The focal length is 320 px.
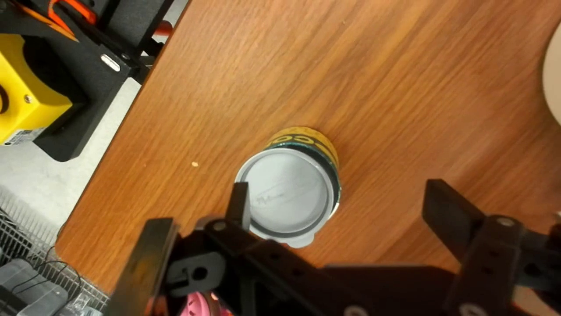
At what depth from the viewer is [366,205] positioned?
267 millimetres

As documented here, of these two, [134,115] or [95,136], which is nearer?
[134,115]

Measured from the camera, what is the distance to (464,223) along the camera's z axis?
4.81 inches

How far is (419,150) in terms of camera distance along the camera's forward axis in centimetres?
24.8

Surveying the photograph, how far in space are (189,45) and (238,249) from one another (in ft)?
0.668

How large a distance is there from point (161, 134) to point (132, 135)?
0.029 meters

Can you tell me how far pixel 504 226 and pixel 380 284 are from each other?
0.174 ft

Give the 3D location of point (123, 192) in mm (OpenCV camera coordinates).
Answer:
(-149, 33, 306)

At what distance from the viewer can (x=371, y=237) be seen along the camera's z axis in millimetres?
275

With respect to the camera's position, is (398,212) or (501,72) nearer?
(501,72)

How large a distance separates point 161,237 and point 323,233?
0.197 metres

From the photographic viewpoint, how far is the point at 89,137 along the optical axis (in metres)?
0.365

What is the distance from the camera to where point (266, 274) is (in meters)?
0.085

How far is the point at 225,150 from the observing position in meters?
0.275

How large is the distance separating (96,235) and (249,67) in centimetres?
23.1

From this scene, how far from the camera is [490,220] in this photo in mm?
110

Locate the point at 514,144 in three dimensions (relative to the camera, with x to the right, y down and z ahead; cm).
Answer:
(17.1, -1.0, 23.5)

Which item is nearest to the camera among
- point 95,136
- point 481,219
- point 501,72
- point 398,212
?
point 481,219

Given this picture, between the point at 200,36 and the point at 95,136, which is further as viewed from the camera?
the point at 95,136

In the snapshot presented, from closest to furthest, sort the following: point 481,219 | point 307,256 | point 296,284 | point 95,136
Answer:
point 296,284
point 481,219
point 307,256
point 95,136

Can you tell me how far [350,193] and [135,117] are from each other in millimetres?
197

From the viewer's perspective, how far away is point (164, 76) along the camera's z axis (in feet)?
0.872

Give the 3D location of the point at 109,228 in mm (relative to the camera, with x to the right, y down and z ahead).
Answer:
(-170, 70, 320)
